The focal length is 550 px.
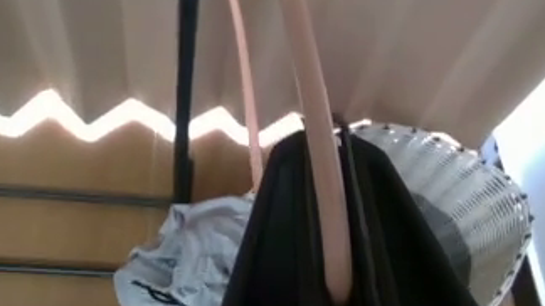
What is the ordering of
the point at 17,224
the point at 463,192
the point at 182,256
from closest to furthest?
1. the point at 182,256
2. the point at 463,192
3. the point at 17,224

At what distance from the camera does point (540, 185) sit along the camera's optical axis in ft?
3.455

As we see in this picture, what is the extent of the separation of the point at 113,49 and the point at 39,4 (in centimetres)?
16.3

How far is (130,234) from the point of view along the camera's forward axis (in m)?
1.085

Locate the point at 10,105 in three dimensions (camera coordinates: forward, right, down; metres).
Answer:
(1.144, -0.534, -0.098)

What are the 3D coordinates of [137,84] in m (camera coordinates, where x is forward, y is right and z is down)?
(1.178, -0.282, -0.143)

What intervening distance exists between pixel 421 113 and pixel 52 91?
0.803 metres

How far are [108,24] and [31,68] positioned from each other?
20.8 centimetres

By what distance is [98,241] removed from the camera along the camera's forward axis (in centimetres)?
106.8

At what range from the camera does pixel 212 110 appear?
123.2 centimetres

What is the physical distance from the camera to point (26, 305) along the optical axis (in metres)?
0.996

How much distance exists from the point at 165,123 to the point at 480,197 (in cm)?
67.4

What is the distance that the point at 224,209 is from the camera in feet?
2.067

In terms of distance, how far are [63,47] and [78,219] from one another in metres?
0.330

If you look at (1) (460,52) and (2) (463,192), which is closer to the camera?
(2) (463,192)

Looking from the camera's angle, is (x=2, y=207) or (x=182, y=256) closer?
(x=182, y=256)

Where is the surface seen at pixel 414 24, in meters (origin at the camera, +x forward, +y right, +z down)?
(1.025, 0.268, -0.239)

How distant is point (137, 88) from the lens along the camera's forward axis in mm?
1185

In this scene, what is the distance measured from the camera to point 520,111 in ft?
3.723

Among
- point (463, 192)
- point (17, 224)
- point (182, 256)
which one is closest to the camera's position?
point (182, 256)

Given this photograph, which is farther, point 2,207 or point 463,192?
point 2,207

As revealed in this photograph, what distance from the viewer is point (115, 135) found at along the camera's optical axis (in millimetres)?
1168

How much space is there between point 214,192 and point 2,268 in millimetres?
420
